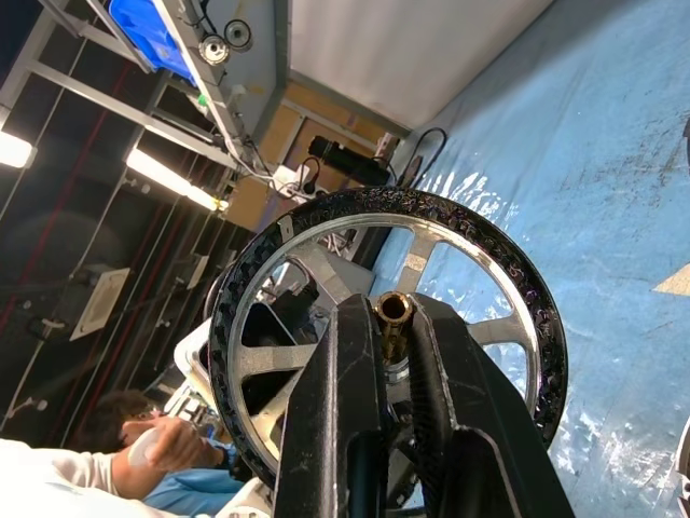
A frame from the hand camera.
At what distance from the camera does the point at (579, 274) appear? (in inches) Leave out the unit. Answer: 11.4
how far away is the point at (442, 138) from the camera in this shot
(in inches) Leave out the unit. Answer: 35.8
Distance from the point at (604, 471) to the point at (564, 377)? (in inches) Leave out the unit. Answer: 5.9
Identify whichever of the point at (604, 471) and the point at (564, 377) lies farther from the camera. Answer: point at (604, 471)
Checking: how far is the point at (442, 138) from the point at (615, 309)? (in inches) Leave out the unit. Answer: 28.6
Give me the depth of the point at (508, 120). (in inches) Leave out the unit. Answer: 22.9
